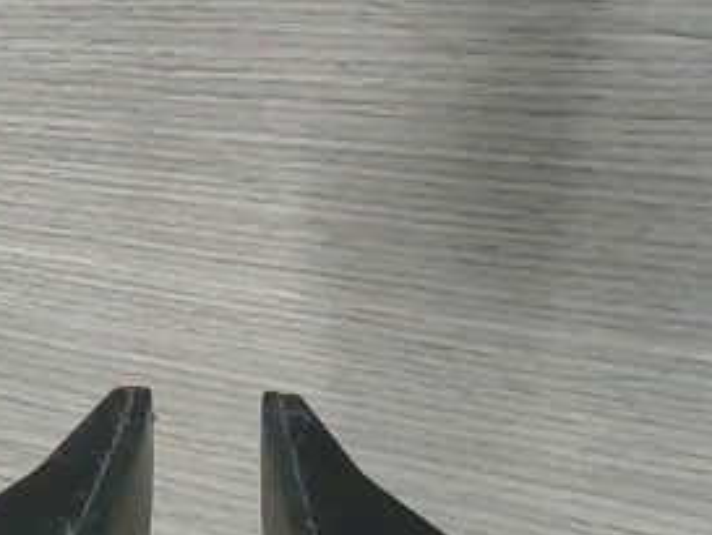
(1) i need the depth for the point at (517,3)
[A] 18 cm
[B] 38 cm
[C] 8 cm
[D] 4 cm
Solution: A
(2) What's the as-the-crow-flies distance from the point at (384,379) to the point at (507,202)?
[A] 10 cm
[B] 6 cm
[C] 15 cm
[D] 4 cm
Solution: D
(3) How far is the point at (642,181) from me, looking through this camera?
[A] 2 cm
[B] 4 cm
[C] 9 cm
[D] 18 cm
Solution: D
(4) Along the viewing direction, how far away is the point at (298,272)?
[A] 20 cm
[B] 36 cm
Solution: A
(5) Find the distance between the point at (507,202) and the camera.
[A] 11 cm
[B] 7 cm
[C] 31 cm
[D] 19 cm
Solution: D
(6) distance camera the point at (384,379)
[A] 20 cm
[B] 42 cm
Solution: A
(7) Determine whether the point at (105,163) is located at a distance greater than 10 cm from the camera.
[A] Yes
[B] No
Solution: A
